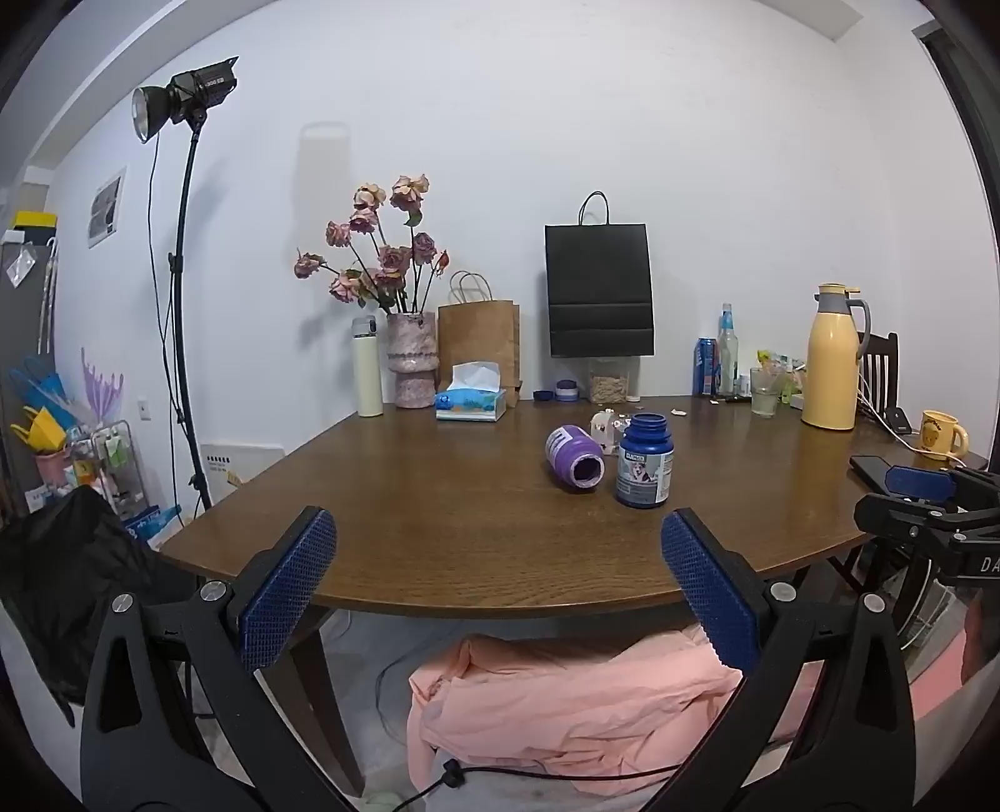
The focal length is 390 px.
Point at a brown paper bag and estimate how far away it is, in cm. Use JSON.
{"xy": [479, 344], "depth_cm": 94.8}
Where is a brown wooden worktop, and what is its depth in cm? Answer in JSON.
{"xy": [438, 500], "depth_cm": 44.6}
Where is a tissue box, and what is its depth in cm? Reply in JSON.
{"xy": [470, 405], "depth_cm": 79.9}
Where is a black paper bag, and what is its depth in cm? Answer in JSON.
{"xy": [599, 291], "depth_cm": 86.1}
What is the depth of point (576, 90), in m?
0.860
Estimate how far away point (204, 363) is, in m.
1.066
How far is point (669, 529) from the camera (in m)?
0.101
